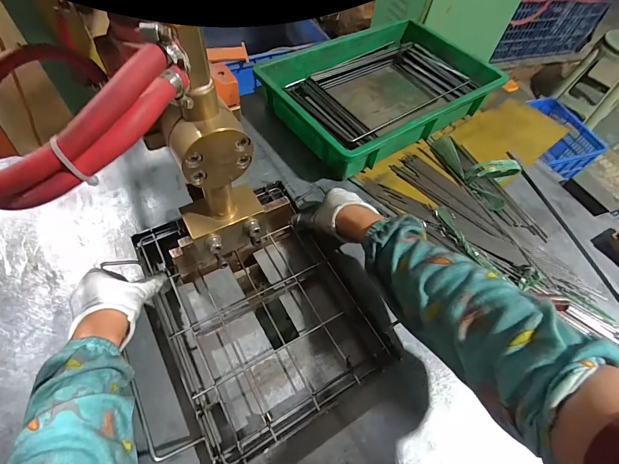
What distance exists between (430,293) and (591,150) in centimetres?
175.5

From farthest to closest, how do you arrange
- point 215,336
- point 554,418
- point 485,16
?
point 485,16 > point 215,336 > point 554,418

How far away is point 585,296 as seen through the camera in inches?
19.31

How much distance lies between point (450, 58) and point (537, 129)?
24.5 cm

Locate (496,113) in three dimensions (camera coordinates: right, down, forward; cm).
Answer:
(40.7, -25.8, 72.5)

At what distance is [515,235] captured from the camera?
54.0cm

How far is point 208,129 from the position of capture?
28.0 centimetres

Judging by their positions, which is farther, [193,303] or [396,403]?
[193,303]

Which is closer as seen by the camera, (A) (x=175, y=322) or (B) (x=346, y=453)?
(B) (x=346, y=453)

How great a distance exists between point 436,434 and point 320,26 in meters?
2.134

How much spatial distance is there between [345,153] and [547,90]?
7.542 ft

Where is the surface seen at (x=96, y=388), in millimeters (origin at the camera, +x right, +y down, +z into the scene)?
(-183, 135, 286)

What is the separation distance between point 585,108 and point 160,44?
8.595 feet

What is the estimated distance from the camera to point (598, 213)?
22.68 inches

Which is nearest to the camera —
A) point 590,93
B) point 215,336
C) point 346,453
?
point 346,453

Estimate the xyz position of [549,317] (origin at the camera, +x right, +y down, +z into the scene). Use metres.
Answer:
(0.190, 0.068, 0.265)

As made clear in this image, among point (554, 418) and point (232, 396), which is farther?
point (232, 396)

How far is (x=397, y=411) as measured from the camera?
39.7 centimetres

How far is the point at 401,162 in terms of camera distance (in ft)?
2.017

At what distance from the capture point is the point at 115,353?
0.314 m

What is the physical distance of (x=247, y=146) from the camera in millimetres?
309

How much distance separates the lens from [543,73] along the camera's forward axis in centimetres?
211.3

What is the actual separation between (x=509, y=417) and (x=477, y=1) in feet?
6.078
